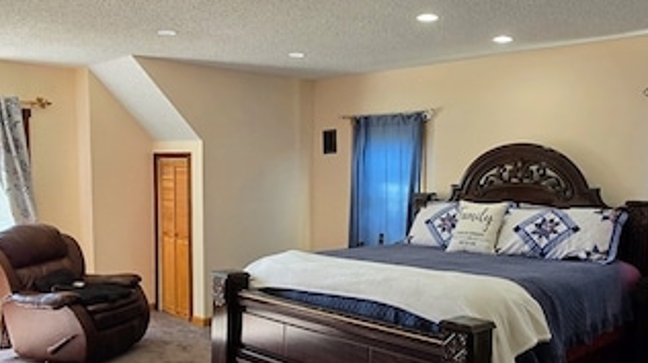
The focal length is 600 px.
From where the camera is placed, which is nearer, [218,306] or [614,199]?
[218,306]

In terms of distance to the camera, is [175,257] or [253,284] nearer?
[253,284]

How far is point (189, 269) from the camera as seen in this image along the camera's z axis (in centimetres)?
543

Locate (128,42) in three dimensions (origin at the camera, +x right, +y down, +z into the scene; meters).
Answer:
(-1.42, -1.00, 4.14)

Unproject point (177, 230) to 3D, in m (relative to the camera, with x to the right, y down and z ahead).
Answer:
(-1.41, 0.47, 5.54)

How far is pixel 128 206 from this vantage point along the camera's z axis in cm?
560

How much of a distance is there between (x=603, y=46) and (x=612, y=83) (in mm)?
274

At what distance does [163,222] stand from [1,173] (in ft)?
5.08

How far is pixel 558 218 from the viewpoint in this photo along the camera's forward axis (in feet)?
14.3

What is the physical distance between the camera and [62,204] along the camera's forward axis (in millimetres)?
5401

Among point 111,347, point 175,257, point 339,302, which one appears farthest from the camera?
point 175,257

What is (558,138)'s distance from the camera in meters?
4.77

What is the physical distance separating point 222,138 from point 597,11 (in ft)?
10.4

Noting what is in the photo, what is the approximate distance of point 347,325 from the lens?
123 inches

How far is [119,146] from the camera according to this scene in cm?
552

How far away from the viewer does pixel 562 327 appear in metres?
3.24

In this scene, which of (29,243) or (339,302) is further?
(29,243)

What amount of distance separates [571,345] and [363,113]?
316cm

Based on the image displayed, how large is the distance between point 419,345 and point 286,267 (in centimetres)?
107

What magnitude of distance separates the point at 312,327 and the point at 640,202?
255 centimetres

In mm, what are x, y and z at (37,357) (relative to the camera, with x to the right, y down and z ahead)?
(-2086, 1282, 4144)

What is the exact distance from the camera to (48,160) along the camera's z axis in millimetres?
5283

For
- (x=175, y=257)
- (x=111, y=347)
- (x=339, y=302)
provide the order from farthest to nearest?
(x=175, y=257)
(x=111, y=347)
(x=339, y=302)
